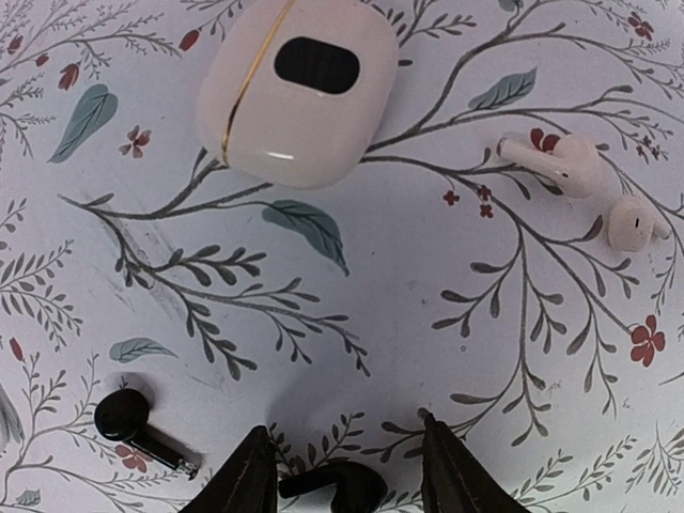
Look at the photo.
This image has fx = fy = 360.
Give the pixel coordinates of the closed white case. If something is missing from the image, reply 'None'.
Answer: (299, 86)
